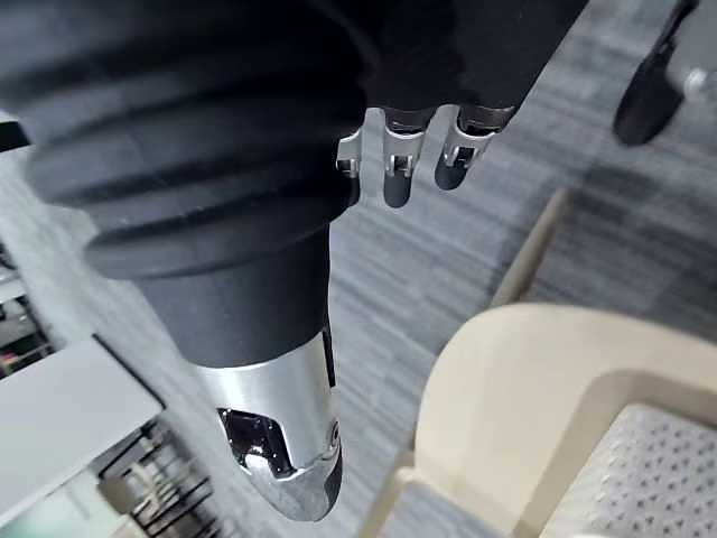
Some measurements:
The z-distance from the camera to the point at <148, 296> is 0.066 metres.
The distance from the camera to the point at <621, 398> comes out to 0.255 metres.
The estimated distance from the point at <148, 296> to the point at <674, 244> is 0.714 metres.
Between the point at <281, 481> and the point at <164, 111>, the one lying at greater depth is the point at <281, 481>.
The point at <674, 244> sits 0.524 metres from the camera.
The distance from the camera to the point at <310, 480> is 0.087 metres.
